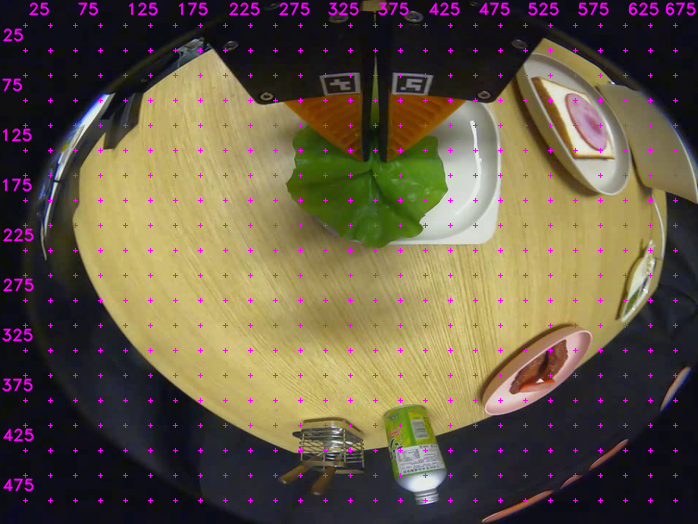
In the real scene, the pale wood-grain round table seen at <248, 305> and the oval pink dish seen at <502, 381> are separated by 325 mm, point to point.
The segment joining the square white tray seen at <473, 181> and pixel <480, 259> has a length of 79 mm.
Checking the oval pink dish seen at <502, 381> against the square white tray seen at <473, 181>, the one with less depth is the square white tray.
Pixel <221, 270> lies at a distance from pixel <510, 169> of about 272 mm.
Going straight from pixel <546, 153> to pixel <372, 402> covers 391 mm.
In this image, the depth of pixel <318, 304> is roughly 203 mm.
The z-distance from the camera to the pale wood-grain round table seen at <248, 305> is 203 mm.
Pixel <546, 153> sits 146 mm from the camera.
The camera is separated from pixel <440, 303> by 205 mm.
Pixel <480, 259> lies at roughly 188 mm from the camera.
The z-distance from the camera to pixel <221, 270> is 189 mm.
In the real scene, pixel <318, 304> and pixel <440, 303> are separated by 110 mm, point to point.
